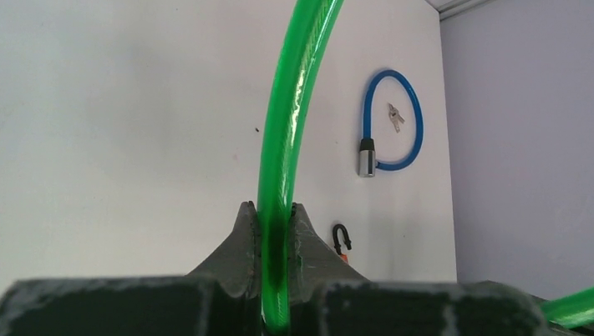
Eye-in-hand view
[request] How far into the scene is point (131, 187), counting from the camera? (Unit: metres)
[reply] approx. 0.325 metres
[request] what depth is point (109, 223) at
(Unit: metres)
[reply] approx. 0.307 metres
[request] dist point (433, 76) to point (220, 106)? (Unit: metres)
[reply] approx. 0.574 metres
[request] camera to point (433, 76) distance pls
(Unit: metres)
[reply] approx. 0.806 metres
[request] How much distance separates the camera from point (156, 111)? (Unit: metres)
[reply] approx. 0.350 metres
